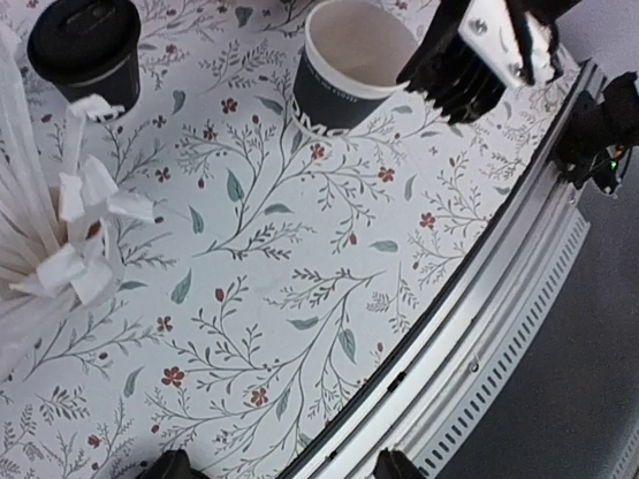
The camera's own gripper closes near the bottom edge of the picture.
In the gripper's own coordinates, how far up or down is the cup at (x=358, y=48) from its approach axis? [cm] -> Up by 13 cm
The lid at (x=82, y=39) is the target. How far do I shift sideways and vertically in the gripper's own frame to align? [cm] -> Left by 14 cm, then up by 14 cm
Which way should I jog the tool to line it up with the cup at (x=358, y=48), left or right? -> Right
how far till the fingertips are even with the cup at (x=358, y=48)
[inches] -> 11 in
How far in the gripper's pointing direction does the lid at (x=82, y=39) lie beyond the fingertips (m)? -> 0.20 m
